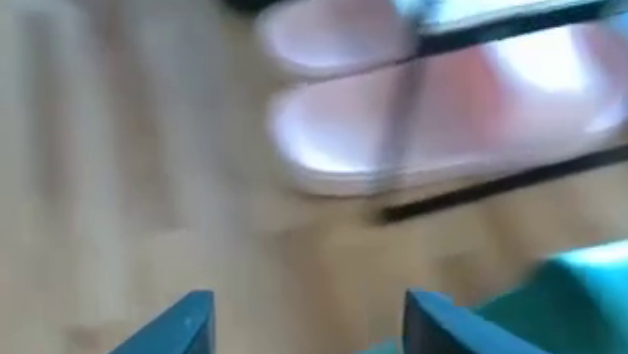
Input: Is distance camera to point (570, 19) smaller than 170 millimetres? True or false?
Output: false
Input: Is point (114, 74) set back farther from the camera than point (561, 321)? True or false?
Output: true
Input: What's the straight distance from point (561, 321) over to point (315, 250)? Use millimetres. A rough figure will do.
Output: 137 millimetres
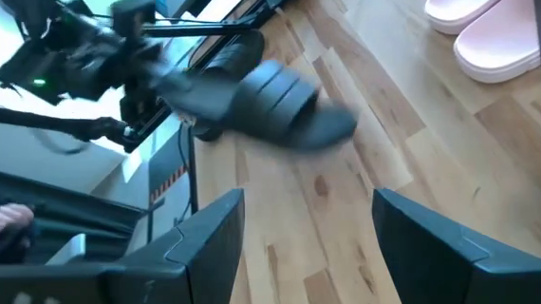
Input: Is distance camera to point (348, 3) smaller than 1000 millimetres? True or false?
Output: true
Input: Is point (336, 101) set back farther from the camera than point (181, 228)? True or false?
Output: true
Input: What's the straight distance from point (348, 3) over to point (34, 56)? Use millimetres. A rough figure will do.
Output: 471 millimetres
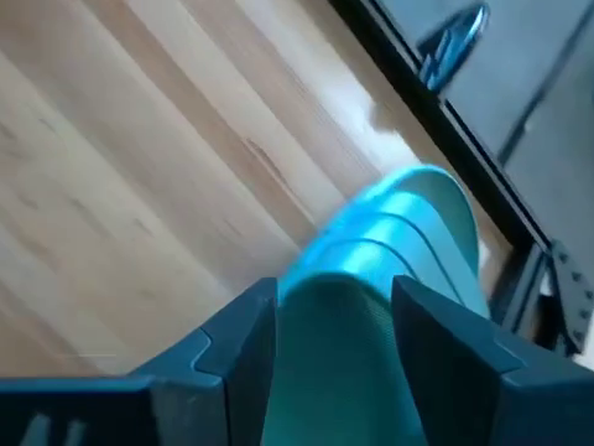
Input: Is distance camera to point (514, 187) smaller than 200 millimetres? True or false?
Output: false
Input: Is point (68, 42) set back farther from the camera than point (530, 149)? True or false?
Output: false
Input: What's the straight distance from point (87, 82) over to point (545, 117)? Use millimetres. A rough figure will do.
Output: 2510 millimetres
